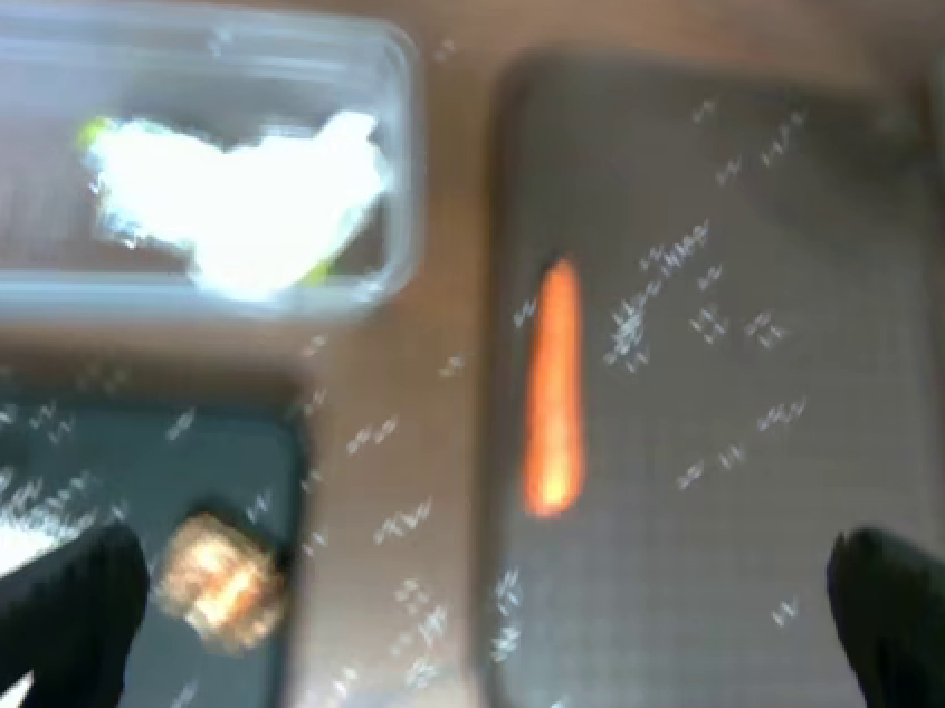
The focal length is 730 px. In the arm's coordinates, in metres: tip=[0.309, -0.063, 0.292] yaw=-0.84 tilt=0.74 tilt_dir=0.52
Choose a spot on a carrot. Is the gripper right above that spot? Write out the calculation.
Carrot: pixel (550, 396)
Spot straight below the gripper: (384, 515)
Gap right in the picture ≈ 0.084 m
Gap up in the picture ≈ 0.062 m
Picture right, in the arm's axes = (cos(yaw), sin(yaw)) = (cos(-0.84), sin(-0.84)) = (0.667, -0.745)
Picture up, in the arm's axes = (-sin(yaw), cos(yaw)) = (0.745, 0.667)
Move = gap right · picture right + gap up · picture up = 0.084 · (0.667, -0.745) + 0.062 · (0.745, 0.667) = (0.102, -0.021) m
Goal = tip + move = (0.309, -0.063) + (0.102, -0.021) = (0.411, -0.084) m
Distance to move = √(0.102² + (-0.021)²) = 0.104 m
Lined up (within 0.02 m)? 0.104 ≥ 0.02, so no
